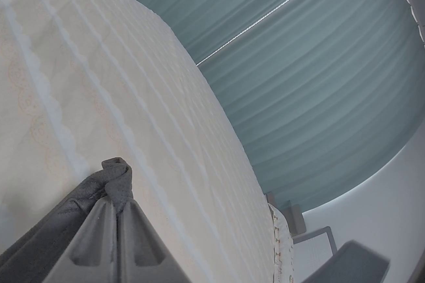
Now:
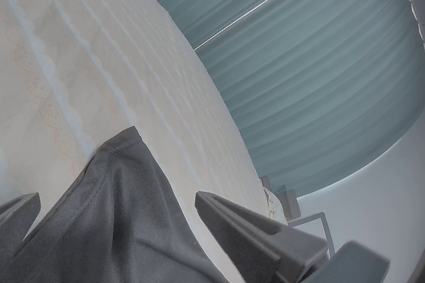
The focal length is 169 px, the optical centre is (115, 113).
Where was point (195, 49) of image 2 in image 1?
[198, 64]
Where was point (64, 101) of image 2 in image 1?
[57, 120]
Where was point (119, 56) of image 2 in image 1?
[119, 72]
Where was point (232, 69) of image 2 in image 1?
[236, 84]
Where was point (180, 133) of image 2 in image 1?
[180, 152]
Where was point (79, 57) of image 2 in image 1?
[76, 74]
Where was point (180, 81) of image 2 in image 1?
[182, 97]
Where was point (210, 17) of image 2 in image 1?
[213, 32]
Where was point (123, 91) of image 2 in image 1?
[120, 110]
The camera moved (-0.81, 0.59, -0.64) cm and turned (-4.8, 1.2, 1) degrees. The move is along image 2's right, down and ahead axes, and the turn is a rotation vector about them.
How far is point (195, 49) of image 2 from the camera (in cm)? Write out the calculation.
Same point in image 1: (198, 64)
Lens distortion: too large to triangulate
Depth ≈ 125.8 cm
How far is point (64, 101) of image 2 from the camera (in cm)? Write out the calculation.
Same point in image 1: (57, 120)
Lens distortion: small
With the camera's turn undone = (57, 120) rotated by (4.8, -1.2, -1) degrees = (53, 107)
Shift in x = 53 - 64 = -11 px
Pixels from centre = 53 - 115 = -62 px
Depth = (focal length · move right - pixels from centre · move ahead) / shift = (169 · (-0.81) - (-62) · (-0.64)) / (-11) = (-136.89 - 39.68) / (-11) = -176.57 / (-11) = 16.1 cm
